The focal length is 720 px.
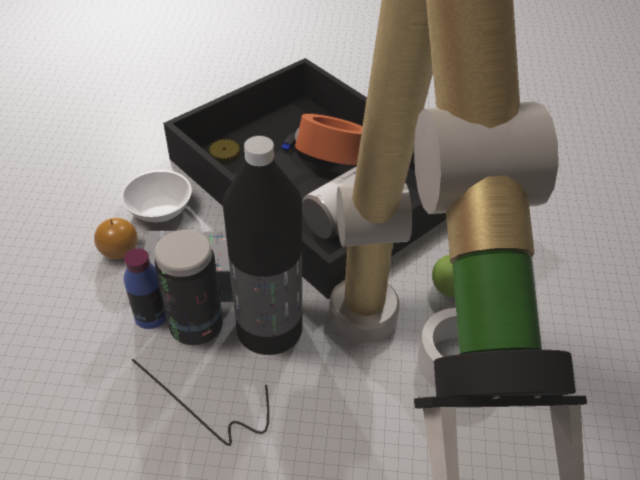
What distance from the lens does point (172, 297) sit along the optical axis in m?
0.868

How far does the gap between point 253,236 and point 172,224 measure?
35.8 cm

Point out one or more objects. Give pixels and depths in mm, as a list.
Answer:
- bowl (156, 195): 1134 mm
- gear (225, 151): 1197 mm

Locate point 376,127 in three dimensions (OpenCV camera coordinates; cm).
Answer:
(5.3, -10.5, 66.9)

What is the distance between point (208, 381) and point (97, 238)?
273 mm

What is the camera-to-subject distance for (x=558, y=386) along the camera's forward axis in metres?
0.414

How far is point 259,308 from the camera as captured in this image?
2.832 ft

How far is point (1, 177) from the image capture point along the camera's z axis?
1166mm

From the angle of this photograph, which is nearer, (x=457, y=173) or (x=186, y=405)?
(x=457, y=173)

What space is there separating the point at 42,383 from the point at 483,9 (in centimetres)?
71.6

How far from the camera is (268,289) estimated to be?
0.837 metres

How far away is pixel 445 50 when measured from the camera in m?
0.455

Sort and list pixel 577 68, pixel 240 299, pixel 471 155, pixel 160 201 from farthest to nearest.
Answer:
pixel 577 68, pixel 160 201, pixel 240 299, pixel 471 155

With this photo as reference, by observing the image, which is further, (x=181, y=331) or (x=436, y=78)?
(x=181, y=331)

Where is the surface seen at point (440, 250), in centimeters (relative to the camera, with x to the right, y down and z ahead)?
(17.9, 1.6, 106.7)

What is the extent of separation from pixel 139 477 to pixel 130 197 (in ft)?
1.488

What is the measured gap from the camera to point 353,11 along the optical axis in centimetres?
155.9

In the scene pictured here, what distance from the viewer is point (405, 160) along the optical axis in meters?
0.714
